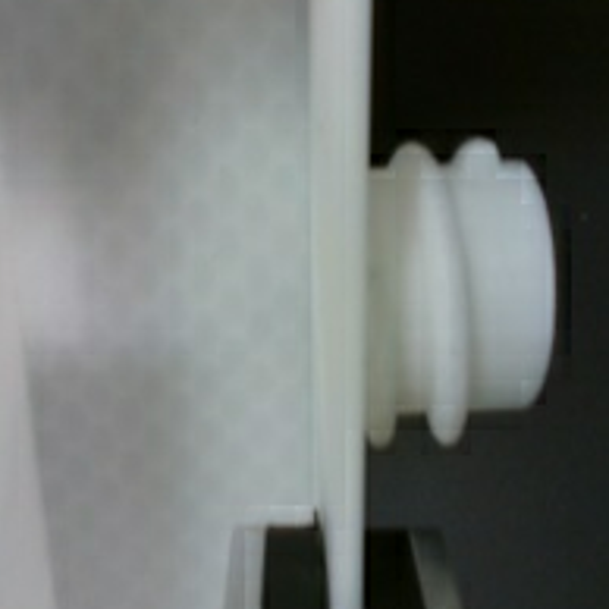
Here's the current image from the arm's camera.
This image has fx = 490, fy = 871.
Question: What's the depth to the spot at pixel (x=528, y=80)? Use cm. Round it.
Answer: about 10 centimetres

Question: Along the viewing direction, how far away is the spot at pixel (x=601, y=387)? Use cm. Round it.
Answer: about 11 centimetres

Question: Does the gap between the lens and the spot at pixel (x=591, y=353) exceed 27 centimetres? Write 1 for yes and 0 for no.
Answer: 0

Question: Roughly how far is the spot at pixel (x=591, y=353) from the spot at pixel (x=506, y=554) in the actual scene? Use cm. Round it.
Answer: about 3 centimetres

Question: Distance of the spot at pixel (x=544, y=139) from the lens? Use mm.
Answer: about 101 millimetres

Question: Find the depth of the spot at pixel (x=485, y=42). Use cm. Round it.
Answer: about 10 centimetres

